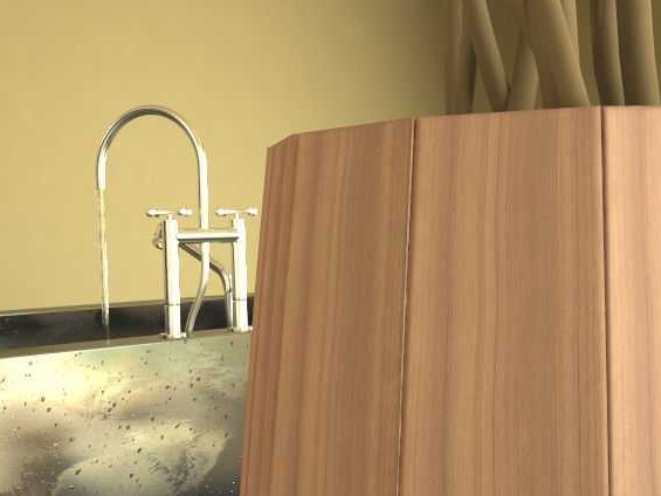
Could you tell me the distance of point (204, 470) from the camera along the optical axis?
1993mm

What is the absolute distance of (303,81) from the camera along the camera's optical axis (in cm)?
659

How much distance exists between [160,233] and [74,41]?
363 centimetres

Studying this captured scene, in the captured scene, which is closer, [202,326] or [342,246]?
[342,246]

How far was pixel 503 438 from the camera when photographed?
0.26 m

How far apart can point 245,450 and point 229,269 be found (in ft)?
19.3

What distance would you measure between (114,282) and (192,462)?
150 inches

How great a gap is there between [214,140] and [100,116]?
2.51 ft

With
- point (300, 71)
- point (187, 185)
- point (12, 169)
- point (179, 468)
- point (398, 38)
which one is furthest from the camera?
point (398, 38)

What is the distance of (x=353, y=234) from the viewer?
0.29 metres

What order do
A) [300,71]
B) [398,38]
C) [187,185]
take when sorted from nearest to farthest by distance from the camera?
[187,185] → [300,71] → [398,38]

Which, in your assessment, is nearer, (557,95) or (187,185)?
(557,95)

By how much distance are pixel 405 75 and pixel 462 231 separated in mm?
7049

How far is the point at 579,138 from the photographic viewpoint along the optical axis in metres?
0.26

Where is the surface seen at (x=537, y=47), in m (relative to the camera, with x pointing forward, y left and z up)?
(0.30, -0.06, 0.06)

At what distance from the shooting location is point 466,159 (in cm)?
27

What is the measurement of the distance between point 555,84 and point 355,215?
0.21 feet

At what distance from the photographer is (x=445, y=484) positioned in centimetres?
26

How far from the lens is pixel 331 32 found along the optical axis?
6751 millimetres

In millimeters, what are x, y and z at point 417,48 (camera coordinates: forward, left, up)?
(7282, -594, 1372)

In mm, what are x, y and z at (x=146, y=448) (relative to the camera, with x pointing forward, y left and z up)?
(1907, 343, -374)

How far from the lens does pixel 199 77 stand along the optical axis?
19.9 feet

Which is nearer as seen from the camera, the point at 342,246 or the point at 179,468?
the point at 342,246
